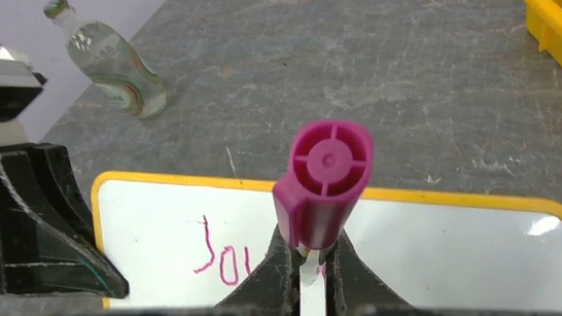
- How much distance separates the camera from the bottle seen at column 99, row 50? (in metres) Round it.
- 0.48 metres
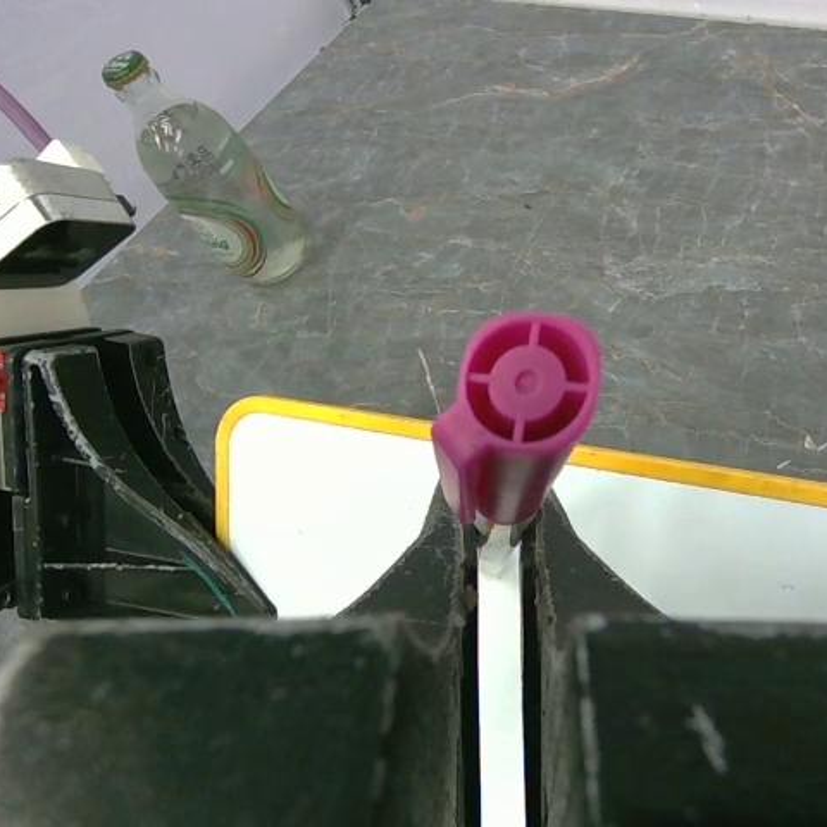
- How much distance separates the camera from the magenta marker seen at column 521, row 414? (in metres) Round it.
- 0.06 metres
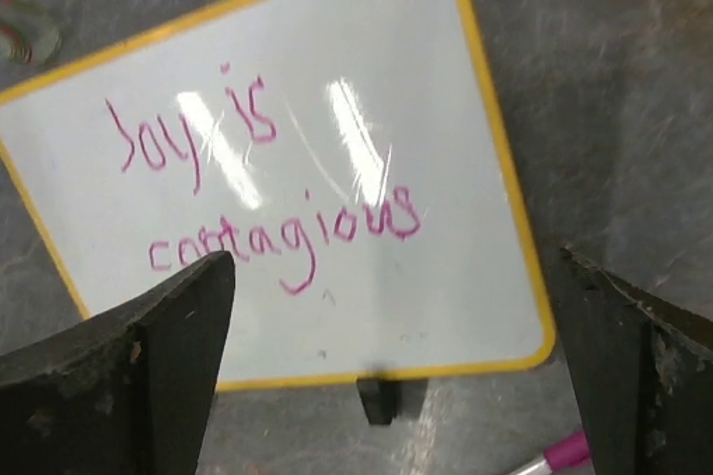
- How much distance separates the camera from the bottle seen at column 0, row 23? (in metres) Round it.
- 0.52 metres
